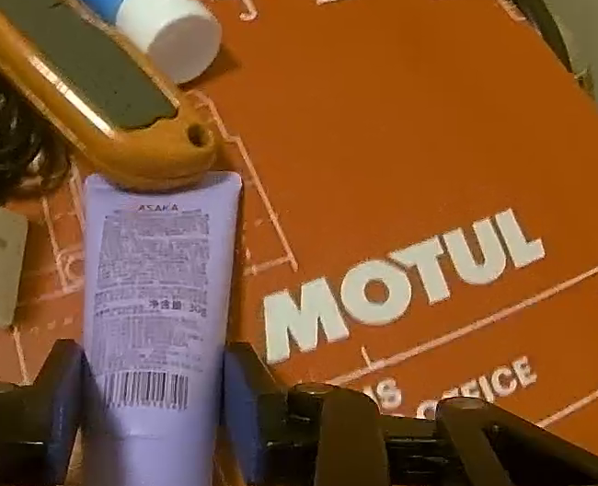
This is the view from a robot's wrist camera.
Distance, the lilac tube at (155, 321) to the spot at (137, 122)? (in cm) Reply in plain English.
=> That's roughly 6 cm.
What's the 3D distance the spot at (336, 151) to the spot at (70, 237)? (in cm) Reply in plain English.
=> Approximately 9 cm.
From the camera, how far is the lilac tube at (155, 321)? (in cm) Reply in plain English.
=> It's roughly 14 cm from the lens.
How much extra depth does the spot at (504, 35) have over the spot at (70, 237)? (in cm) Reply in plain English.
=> About 6 cm.
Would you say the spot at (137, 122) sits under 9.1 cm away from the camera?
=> Nope
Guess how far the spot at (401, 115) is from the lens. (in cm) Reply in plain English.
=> Looks like 22 cm.
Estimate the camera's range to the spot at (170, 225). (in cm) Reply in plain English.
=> About 18 cm.
